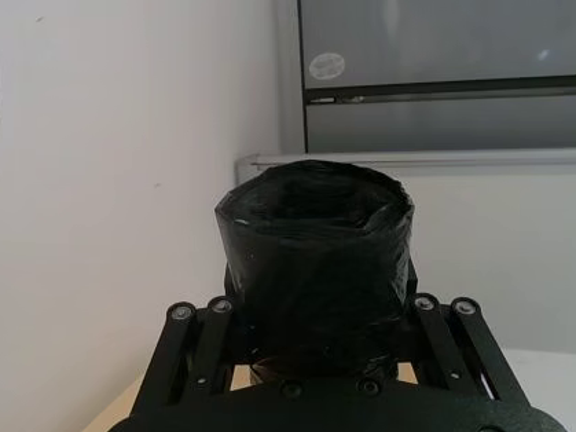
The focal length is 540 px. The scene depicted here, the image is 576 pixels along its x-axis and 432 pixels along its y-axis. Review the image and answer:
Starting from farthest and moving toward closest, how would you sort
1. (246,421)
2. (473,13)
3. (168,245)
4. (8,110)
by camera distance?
(473,13), (168,245), (8,110), (246,421)

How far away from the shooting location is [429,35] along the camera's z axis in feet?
3.03

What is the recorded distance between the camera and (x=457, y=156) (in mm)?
741

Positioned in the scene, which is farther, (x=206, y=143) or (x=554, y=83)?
(x=554, y=83)

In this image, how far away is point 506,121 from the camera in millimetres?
931

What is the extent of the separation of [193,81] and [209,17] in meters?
0.10

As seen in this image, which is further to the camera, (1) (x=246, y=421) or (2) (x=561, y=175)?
(2) (x=561, y=175)

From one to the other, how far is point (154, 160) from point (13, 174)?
199 mm

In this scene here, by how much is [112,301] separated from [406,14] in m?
0.69

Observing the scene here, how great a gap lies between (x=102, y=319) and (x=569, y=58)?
82.8 cm

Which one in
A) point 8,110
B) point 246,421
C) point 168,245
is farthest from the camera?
point 168,245

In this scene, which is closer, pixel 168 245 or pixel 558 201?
pixel 168 245

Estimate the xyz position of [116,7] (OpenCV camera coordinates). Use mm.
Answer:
(-163, -197, 513)

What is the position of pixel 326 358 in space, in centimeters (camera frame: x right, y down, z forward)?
(1.0, 3.7, 14.0)

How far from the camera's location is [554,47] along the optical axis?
2.919 feet

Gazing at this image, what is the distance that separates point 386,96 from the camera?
964 mm

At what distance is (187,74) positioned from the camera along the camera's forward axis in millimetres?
654

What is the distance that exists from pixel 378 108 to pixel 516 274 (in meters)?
0.38

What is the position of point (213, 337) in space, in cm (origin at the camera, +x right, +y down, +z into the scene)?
(-2.0, 3.3, 14.6)

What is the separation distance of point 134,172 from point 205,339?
0.45 meters

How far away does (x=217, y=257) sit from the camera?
78.4 cm

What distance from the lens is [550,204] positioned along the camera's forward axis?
73.5 cm

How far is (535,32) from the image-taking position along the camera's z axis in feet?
2.92
